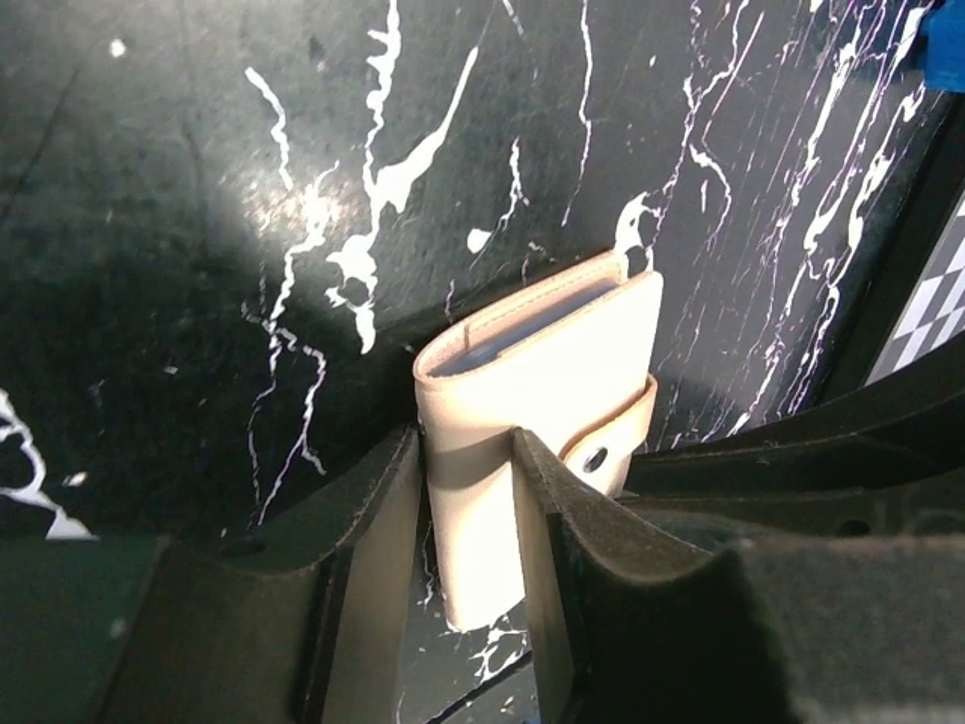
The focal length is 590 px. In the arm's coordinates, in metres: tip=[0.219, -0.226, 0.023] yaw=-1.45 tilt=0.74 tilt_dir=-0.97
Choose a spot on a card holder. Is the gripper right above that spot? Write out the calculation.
Card holder: at (551, 361)
Spot straight below the gripper: (464, 438)
Gap right in the image ≈ 0.021 m
Gap up in the image ≈ 0.019 m
Image right, in the arm's axes = (cos(yaw), sin(yaw)) = (cos(-1.45), sin(-1.45)) = (0.121, -0.993)
Image up, in the arm's axes = (-sin(yaw), cos(yaw)) = (0.993, 0.121)
Move = gap right · image right + gap up · image up = 0.021 · (0.121, -0.993) + 0.019 · (0.993, 0.121) = (0.021, -0.019) m
New position = tip + move = (0.219, -0.226) + (0.021, -0.019) = (0.240, -0.245) m
Length of the move = √(0.021² + (-0.019)²) = 0.028 m
Lined up (within 0.02 m)? 0.028 ≥ 0.02, so no
